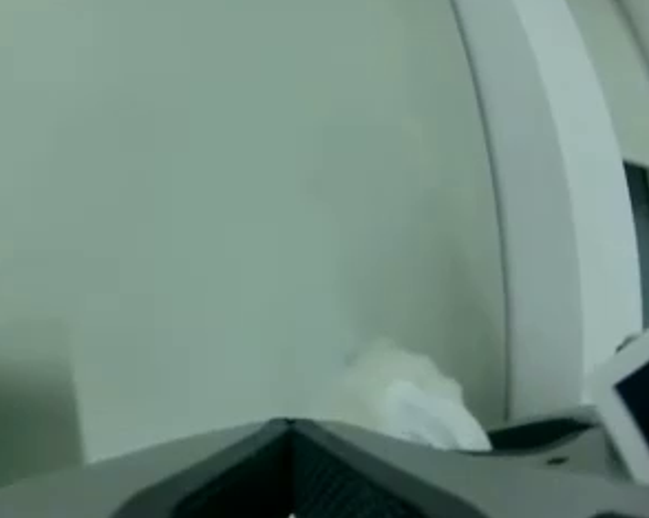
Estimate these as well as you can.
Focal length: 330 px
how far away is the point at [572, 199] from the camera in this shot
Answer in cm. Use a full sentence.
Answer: The point at [572, 199] lies at roughly 51.0 centimetres from the camera.
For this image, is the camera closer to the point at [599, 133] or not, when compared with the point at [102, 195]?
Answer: No
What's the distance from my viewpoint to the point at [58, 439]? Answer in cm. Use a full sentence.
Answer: As far as I can tell, the point at [58, 439] is 41.3 centimetres from the camera.
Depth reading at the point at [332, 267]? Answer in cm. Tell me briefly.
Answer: The point at [332, 267] is at a depth of 56.6 centimetres.
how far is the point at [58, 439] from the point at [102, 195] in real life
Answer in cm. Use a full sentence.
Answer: The Euclidean distance from the point at [102, 195] to the point at [58, 439] measures 42.2 centimetres.
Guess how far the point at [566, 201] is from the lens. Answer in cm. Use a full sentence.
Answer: Measured from the camera, the point at [566, 201] is 51.7 centimetres away.
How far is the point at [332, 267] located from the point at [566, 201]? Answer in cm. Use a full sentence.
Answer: The point at [332, 267] and the point at [566, 201] sit about 42.9 centimetres from each other.
